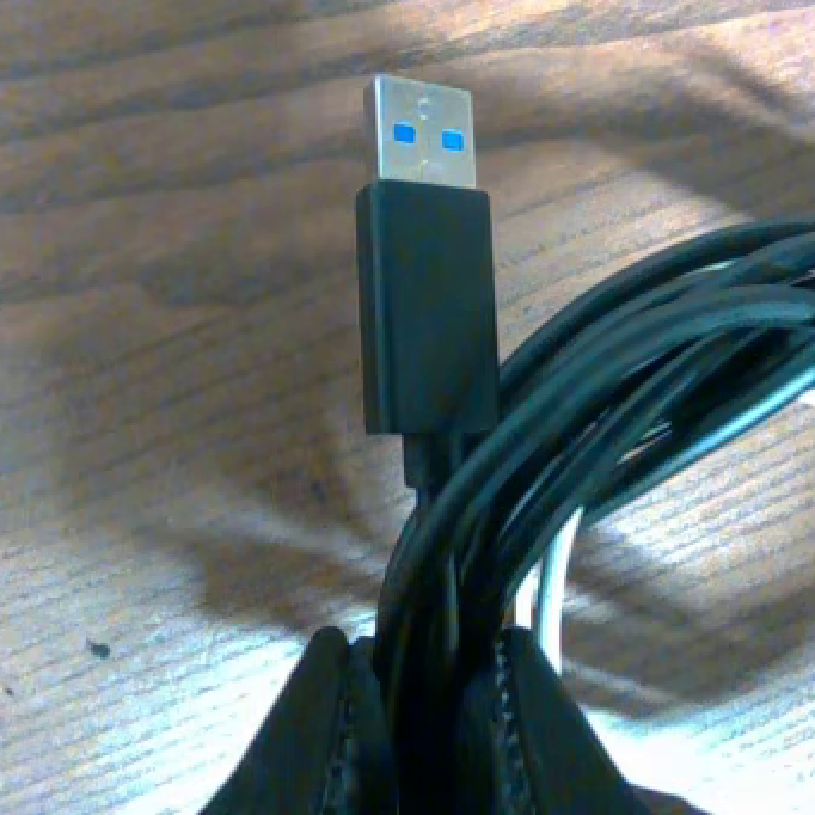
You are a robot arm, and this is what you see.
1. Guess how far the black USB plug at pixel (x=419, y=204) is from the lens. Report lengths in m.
About 0.10 metres.
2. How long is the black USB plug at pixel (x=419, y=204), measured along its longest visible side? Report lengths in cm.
Maybe 5 centimetres.
